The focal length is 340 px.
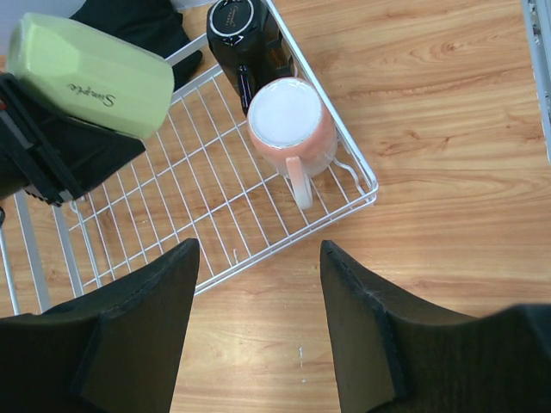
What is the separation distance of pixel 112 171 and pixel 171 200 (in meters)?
0.194

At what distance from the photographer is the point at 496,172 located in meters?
0.385

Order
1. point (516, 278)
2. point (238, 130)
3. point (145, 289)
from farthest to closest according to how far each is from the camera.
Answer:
point (238, 130), point (516, 278), point (145, 289)

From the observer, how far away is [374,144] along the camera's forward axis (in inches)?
16.87

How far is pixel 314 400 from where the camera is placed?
393 mm

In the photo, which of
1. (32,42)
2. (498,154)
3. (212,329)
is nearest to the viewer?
(32,42)

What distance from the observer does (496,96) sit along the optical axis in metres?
0.400

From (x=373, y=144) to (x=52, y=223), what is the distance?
514mm

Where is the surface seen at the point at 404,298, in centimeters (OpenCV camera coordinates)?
(3.3, 2.3, 8.3)

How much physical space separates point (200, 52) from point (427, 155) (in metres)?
0.352

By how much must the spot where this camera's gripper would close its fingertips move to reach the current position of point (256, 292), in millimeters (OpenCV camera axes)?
(-14, 95, 286)

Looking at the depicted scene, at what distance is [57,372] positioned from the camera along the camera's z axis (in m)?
0.056

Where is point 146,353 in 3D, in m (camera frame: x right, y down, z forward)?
(-0.034, 0.040, 0.089)

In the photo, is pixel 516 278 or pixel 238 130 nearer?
pixel 516 278

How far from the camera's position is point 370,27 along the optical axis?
18.04 inches

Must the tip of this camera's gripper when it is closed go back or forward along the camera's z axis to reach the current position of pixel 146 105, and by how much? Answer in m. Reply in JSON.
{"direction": "forward", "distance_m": 0.143}

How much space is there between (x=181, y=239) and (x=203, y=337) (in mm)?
137

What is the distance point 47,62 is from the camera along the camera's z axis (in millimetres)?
238

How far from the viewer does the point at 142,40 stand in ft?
1.654

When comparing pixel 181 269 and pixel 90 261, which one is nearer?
pixel 181 269

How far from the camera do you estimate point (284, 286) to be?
427mm

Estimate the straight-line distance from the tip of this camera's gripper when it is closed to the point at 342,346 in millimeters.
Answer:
59

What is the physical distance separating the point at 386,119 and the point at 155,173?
13.39 inches

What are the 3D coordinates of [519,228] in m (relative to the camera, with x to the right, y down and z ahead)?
(0.275, 0.027, 0.369)

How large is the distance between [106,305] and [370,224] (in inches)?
14.60

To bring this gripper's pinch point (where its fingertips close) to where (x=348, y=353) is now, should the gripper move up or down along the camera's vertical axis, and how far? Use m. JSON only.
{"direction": "down", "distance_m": 0.023}
